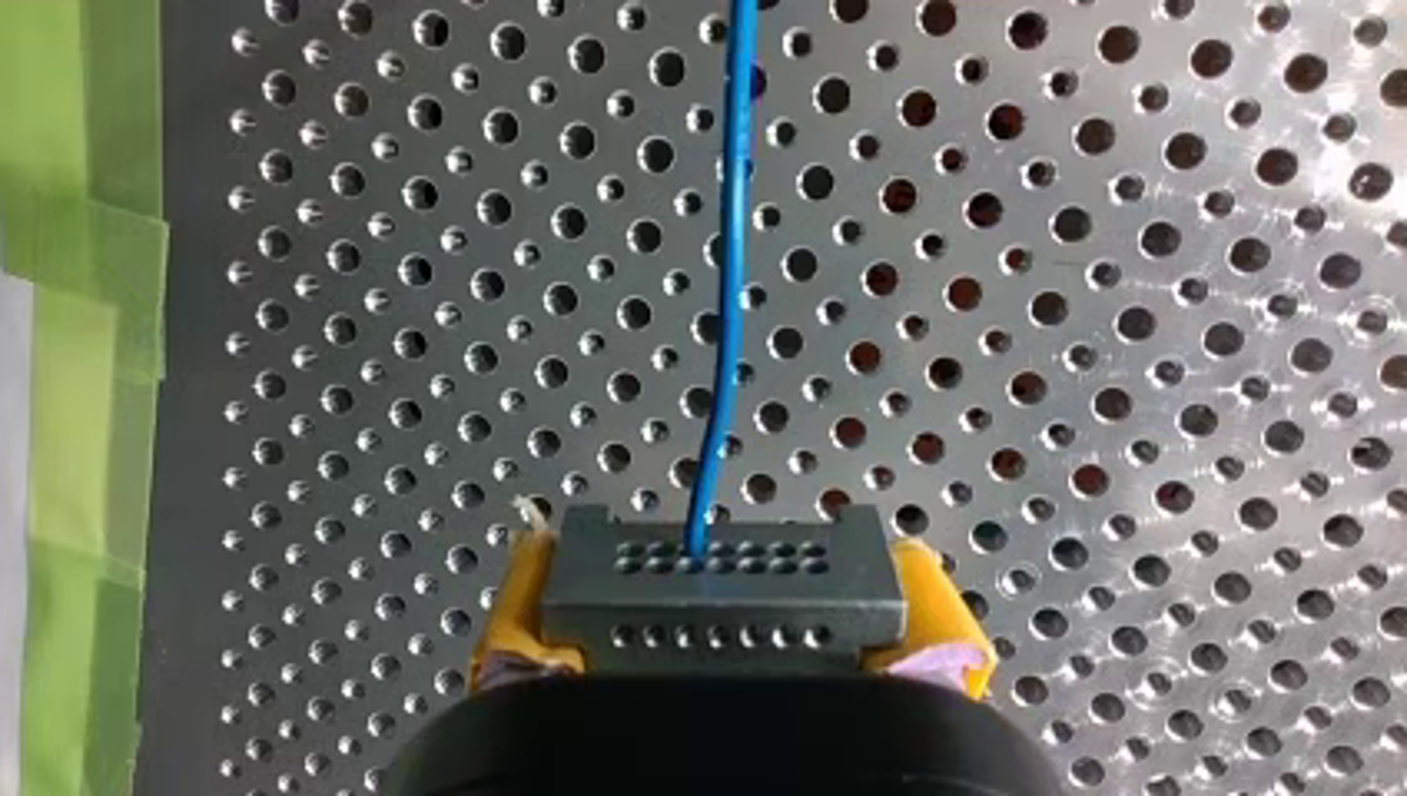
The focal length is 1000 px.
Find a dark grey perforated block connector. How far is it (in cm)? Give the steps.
Pixel: (788, 601)
Edges: (545, 590), (900, 590)
Span in pixels = 900 - 545 = 355 px
True span ≈ 4.0 cm
Distance from the camera = focal length · true span / span in pixels = 1000 · 4.0 / 355 = 11.3 cm
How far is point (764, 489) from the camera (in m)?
0.270
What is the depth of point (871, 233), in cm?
24.3
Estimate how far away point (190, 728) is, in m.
0.319
